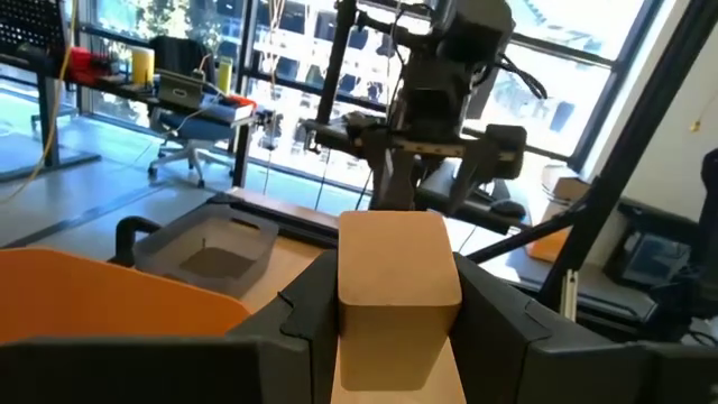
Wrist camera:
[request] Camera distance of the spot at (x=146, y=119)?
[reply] 353.8 cm.
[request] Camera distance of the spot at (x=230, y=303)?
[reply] 37.6 cm.
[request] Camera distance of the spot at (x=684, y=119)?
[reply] 277.4 cm.
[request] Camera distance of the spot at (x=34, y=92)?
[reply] 328.1 cm.
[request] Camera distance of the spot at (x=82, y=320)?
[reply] 39.1 cm.
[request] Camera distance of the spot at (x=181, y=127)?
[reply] 276.5 cm.
